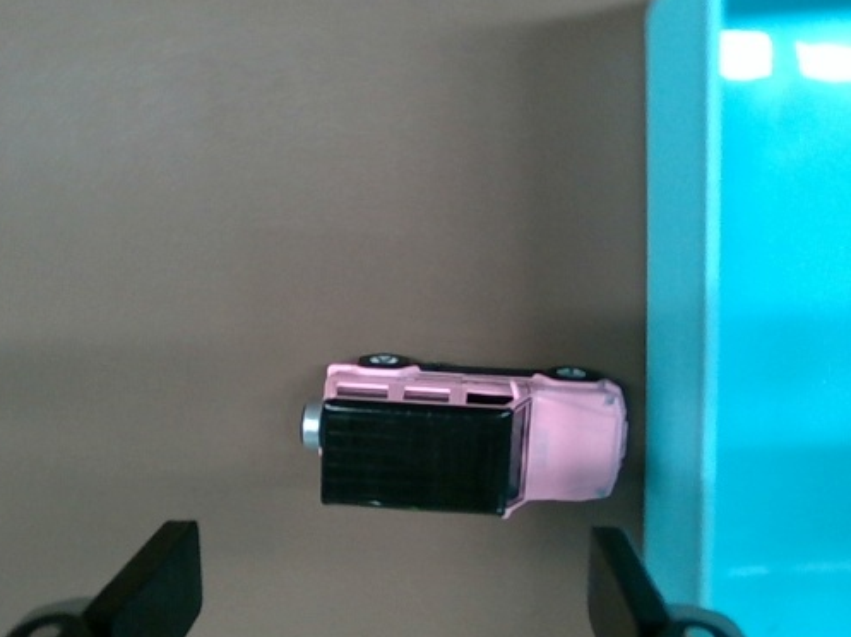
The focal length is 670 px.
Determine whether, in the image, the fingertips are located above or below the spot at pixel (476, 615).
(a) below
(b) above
b
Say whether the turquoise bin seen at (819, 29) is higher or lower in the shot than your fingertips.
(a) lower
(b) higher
b
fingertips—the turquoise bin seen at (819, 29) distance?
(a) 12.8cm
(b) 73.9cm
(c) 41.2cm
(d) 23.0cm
d
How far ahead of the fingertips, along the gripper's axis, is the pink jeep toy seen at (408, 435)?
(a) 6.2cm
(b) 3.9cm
a
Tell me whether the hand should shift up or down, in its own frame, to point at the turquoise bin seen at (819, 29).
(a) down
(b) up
b
